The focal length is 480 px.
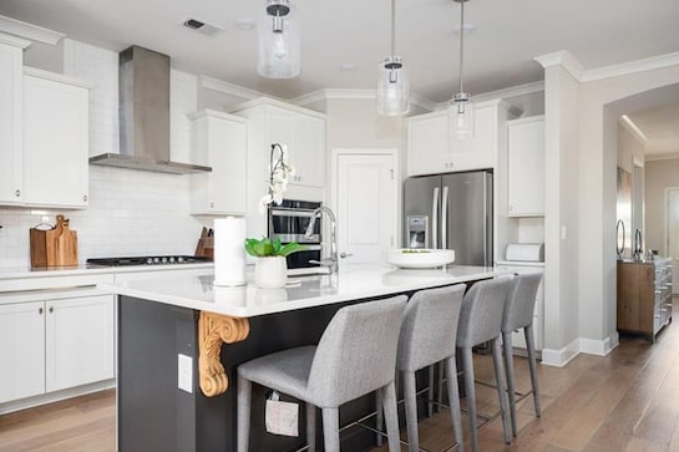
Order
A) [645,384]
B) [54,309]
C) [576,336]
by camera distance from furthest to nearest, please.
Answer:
[576,336] → [645,384] → [54,309]

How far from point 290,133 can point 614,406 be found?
3562 mm

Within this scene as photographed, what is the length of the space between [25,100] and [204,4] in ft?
4.67

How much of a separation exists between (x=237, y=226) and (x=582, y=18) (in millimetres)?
3100

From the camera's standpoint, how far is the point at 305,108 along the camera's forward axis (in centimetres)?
530

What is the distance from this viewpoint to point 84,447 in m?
2.55

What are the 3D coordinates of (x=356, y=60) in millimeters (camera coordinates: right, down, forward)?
(155, -1506, 4423)

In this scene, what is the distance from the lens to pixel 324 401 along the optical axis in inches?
63.8

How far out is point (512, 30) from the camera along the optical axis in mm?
3825

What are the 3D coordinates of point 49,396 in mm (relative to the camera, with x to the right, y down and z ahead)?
(-1993, 1172, 3205)

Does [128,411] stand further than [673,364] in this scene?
No

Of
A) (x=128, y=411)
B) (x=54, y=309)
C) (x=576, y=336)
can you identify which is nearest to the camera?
(x=128, y=411)

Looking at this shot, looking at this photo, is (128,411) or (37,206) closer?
(128,411)

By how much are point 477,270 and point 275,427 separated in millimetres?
1881

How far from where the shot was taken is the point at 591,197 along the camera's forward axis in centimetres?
479

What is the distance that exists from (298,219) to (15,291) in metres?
2.65

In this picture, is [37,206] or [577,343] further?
[577,343]

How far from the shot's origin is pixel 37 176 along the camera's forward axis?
3383 mm

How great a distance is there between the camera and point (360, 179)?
5310mm

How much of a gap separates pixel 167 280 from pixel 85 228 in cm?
207

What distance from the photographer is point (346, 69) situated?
15.2 feet

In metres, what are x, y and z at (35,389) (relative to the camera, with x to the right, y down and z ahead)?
(-1.98, 1.07, 3.05)

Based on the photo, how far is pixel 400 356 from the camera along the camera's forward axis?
2070 mm
